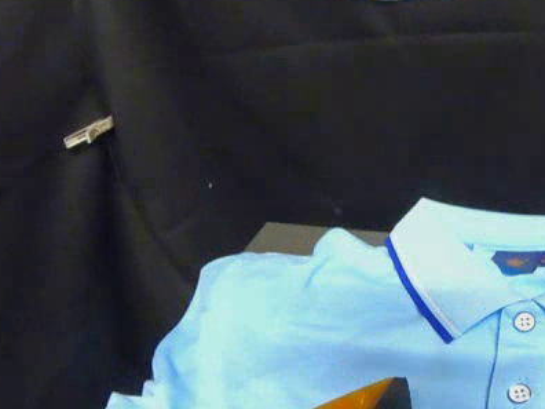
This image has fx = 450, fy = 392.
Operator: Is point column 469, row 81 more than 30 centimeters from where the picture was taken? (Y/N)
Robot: Y
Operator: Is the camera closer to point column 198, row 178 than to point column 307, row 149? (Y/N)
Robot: N
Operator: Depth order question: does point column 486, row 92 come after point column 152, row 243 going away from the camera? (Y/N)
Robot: N
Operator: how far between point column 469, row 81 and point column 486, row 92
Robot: roughly 3.2 centimeters
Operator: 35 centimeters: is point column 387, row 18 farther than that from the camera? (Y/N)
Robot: Y
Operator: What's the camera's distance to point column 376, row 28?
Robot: roughly 60.4 centimeters
